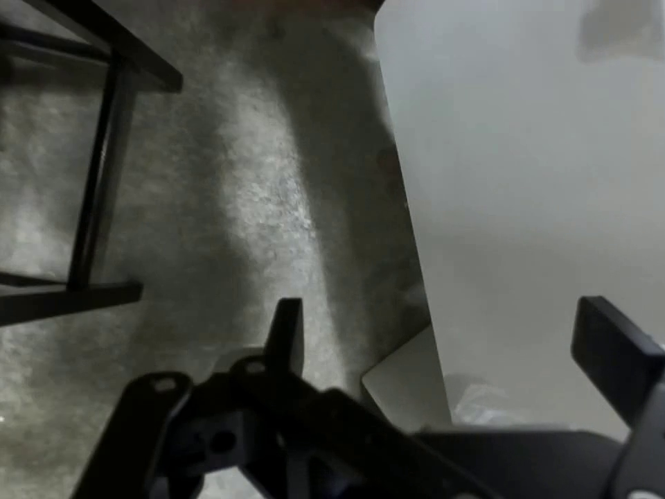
Judge whether pixel <607, 334> lies more than 9 cm away from the camera. -> Yes.
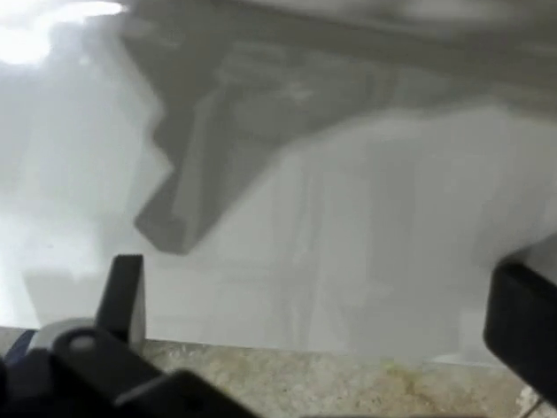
Judge whether the door at <293, 228> lies more than 10 cm away from the camera. -> Yes.
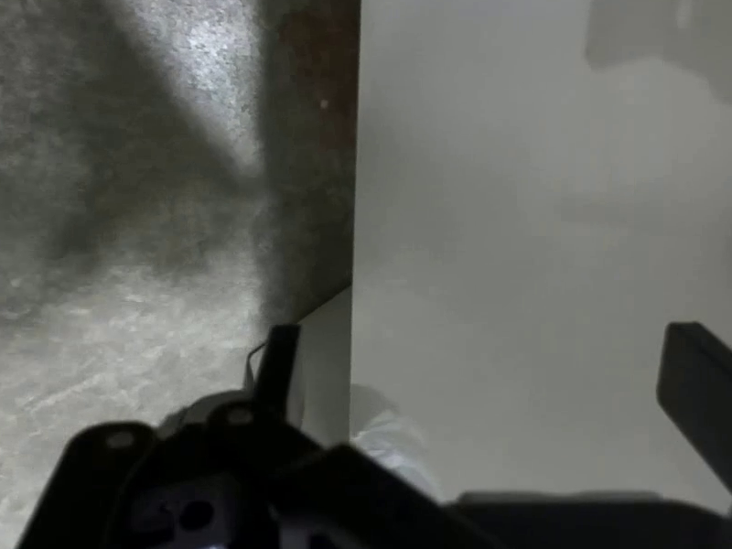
Judge whether pixel <422, 522> lies more than 4 cm away from the camera. -> Yes.
